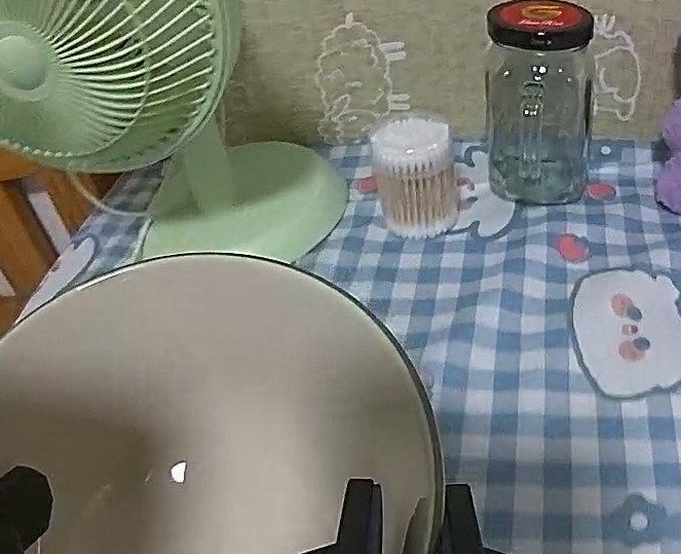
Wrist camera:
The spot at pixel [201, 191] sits 48 cm from the camera.
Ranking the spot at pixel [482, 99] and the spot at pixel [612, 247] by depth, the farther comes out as the spot at pixel [482, 99].
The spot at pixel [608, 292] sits 37 cm from the camera.
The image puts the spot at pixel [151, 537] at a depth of 17 cm.
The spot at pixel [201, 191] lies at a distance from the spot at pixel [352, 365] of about 36 cm.
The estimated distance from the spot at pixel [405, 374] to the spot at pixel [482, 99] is 43 cm.
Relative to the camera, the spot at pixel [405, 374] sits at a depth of 13 cm.
